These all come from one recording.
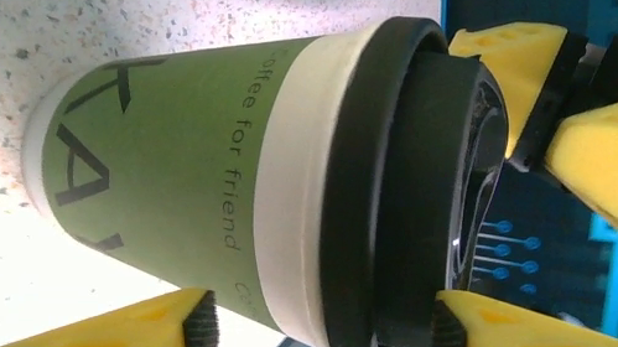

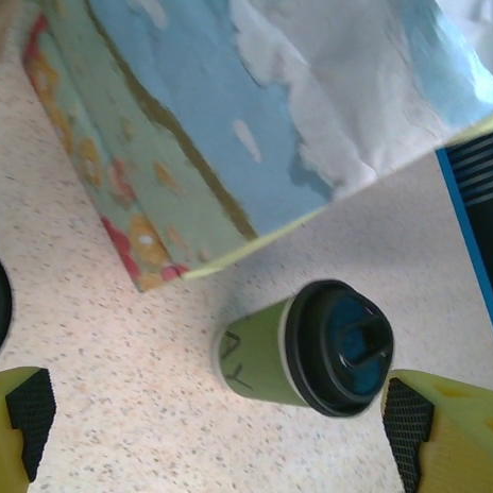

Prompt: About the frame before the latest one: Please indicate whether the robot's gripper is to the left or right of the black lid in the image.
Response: left

